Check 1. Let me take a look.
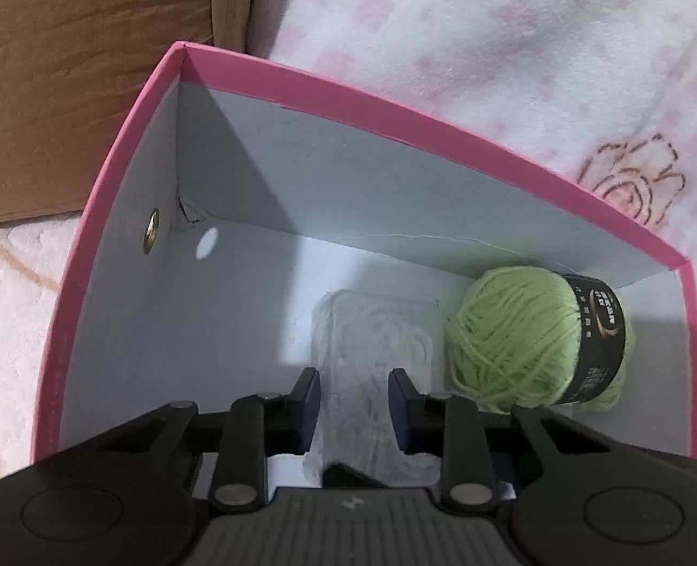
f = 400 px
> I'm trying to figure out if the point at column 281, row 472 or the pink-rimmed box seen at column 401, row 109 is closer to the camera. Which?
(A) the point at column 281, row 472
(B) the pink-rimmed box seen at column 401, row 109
B
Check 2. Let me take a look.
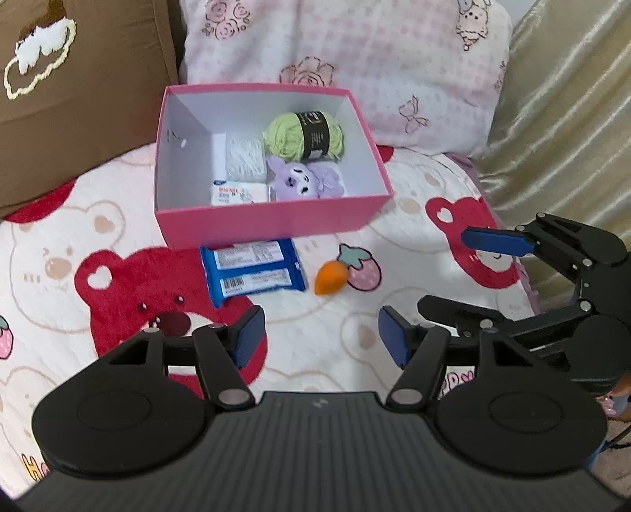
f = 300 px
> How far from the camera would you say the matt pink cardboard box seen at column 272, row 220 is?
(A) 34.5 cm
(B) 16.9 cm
A
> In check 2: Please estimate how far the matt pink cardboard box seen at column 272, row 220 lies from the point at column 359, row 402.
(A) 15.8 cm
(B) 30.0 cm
B
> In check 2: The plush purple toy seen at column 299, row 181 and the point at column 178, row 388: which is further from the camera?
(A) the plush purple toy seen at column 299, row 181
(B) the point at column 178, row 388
A
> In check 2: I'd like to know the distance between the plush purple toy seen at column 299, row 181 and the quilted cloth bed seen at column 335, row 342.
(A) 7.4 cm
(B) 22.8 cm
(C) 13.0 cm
B
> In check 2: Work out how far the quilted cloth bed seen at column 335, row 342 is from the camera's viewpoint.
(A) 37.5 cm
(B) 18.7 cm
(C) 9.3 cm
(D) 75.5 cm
A
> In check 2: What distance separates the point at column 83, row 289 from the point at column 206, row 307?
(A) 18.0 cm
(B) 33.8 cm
A
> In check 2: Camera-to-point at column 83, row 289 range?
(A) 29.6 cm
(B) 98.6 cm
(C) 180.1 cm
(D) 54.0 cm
A
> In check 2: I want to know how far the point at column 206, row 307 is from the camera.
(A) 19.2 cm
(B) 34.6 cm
B
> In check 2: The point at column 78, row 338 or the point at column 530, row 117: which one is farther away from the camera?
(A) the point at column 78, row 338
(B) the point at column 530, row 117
B
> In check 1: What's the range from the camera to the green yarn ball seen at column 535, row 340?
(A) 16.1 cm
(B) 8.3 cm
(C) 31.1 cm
A
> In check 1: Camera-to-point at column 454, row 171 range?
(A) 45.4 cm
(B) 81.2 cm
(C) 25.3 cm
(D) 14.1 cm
D
